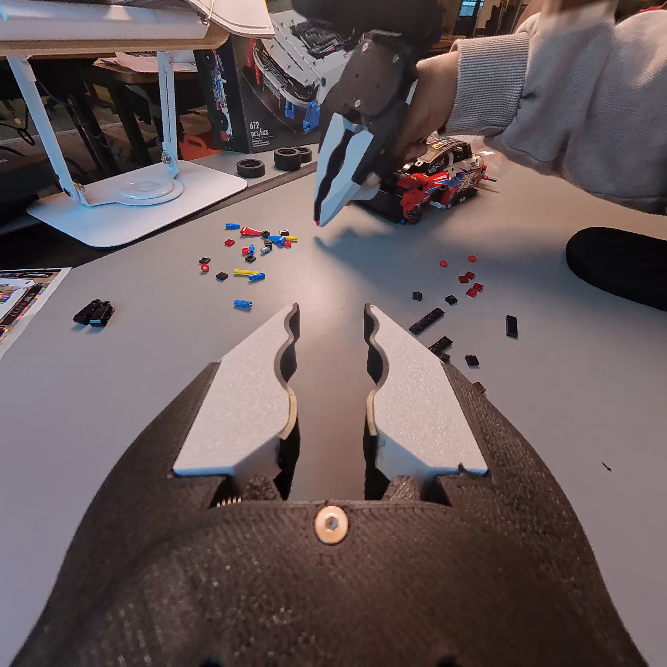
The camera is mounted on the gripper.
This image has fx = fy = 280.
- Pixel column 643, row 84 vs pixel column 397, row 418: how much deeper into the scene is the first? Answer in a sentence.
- The extra depth of pixel column 643, row 84 over pixel column 397, row 418 is 15.4 cm.
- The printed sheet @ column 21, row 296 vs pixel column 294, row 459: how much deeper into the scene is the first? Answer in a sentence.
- The extra depth of the printed sheet @ column 21, row 296 over pixel column 294, row 459 is 7.8 cm.
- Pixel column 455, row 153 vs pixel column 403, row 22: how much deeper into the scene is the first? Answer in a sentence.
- The extra depth of pixel column 455, row 153 over pixel column 403, row 22 is 17.5 cm.
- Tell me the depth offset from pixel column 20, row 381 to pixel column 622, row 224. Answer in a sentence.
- The front-to-back separation from pixel column 20, row 381 back to pixel column 622, row 224 is 20.7 cm.
